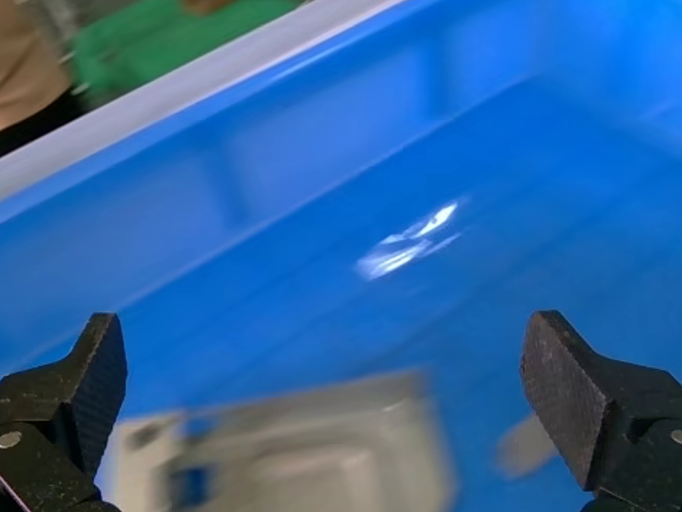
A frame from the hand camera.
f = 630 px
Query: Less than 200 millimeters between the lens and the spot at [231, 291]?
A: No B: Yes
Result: A
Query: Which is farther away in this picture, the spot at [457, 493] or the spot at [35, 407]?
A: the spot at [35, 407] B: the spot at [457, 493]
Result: B
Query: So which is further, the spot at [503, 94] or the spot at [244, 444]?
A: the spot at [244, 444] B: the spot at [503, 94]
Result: B
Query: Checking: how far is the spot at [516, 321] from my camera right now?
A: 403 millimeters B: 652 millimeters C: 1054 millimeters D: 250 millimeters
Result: D
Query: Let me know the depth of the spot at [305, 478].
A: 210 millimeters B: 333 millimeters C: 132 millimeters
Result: A
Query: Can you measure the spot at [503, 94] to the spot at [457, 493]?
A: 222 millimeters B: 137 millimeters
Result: A
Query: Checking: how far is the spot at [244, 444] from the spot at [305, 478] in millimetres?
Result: 26 millimeters
